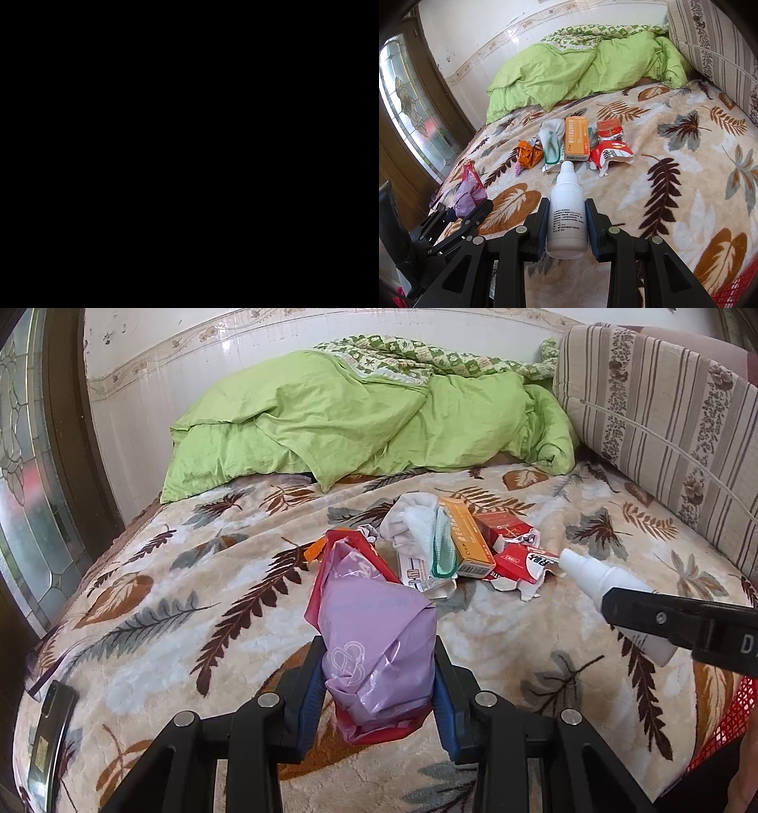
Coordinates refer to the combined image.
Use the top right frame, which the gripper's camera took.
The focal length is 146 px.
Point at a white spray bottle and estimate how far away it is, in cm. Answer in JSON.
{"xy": [567, 213], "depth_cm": 9.7}
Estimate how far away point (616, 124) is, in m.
0.297
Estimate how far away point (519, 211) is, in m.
0.244
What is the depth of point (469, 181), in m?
0.158
